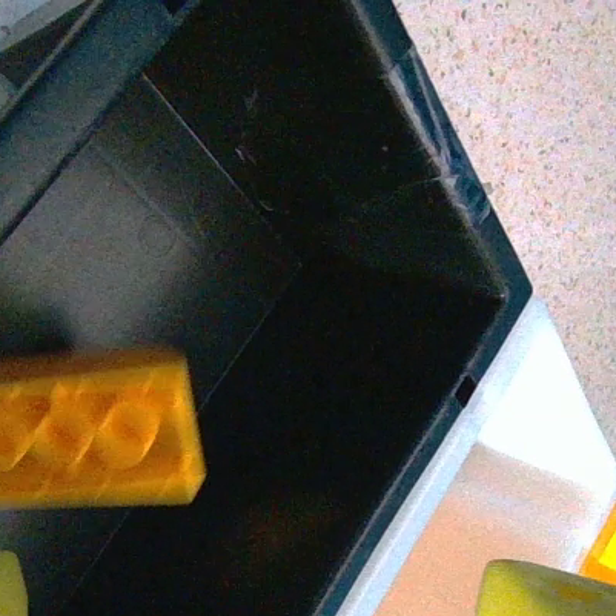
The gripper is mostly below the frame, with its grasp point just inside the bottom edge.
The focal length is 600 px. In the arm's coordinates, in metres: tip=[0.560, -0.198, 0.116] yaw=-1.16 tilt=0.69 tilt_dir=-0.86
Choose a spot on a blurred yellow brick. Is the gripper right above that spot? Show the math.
Blurred yellow brick: at (62, 427)
Going straight down, the gripper lands at: (111, 474)
Offset right in the picture ≈ -0.007 m
Offset up in the picture ≈ 0.009 m
Picture right, in the arm's axes = (cos(yaw), sin(yaw)) = (cos(-1.16), sin(-1.16)) = (0.399, -0.917)
Picture up, in the arm's axes = (-sin(yaw), cos(yaw)) = (0.917, 0.399)
Move = offset right · picture right + offset up · picture up = -0.007 · (0.399, -0.917) + 0.009 · (0.917, 0.399) = (0.005, 0.010) m
Target = tip + move = (0.560, -0.198) + (0.005, 0.010) = (0.565, -0.188) m
Length of the move = √(0.005² + 0.010²) = 0.011 m
Lined up (within 0.02 m)? 0.011 < 0.02, so yes
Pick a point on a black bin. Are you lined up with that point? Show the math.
Black bin: at (364, 308)
Going straight down, the gripper lands at: (111, 474)
Offset right in the picture ≈ 0.086 m
Offset up in the picture ≈ 0.026 m
Picture right, in the arm's axes = (cos(yaw), sin(yaw)) = (cos(-1.16), sin(-1.16)) = (0.399, -0.917)
Picture up, in the arm's axes = (-sin(yaw), cos(yaw)) = (0.917, 0.399)
Move = offset right · picture right + offset up · picture up = 0.086 · (0.399, -0.917) + 0.026 · (0.917, 0.399) = (0.058, -0.068) m
Target = tip + move = (0.560, -0.198) + (0.058, -0.068) = (0.618, -0.266) m
Length of the move = √(0.058² + (-0.068)²) = 0.089 m
Lined up (within 0.02 m)? 0.089 ≥ 0.02, so no
